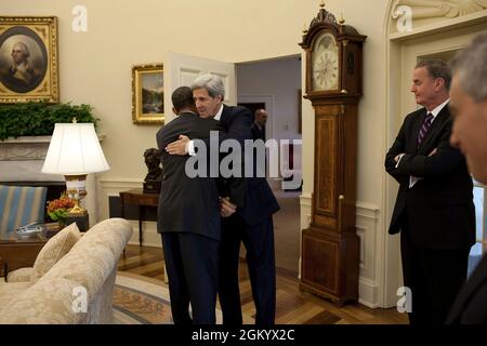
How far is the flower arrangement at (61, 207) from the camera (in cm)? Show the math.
Edges: (46, 214), (73, 200)
Real size ≈ 23.0 cm
Size in pixels = √((73 - 46)² + (214 - 200)²) = 30 px
Focal length ≈ 470 px
Distance from the camera = focal length · real size / size in pixels = 470 · 23.0 / 30 = 360.3 cm
